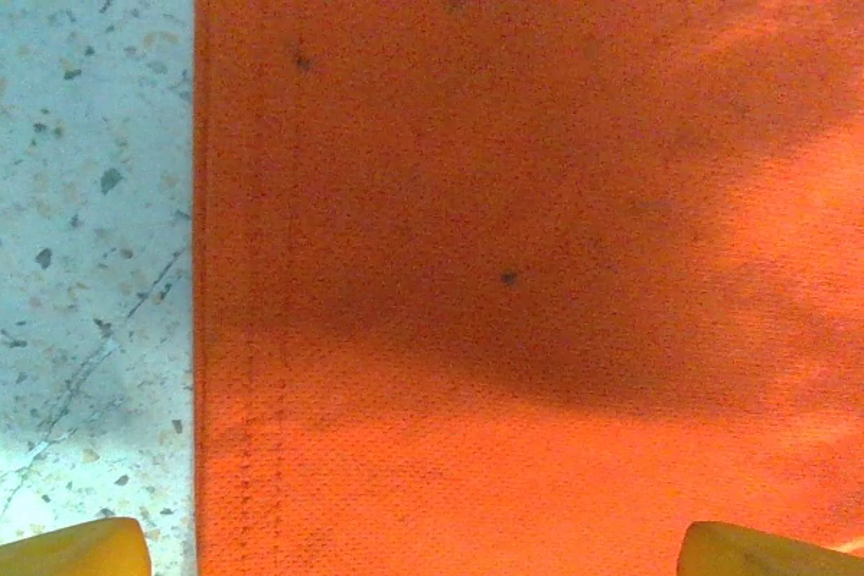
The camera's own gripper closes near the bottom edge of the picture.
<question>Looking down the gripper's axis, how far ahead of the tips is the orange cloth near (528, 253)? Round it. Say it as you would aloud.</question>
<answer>three centimetres</answer>
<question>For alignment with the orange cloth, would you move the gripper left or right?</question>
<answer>right</answer>
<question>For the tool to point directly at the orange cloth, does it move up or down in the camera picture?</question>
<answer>up</answer>
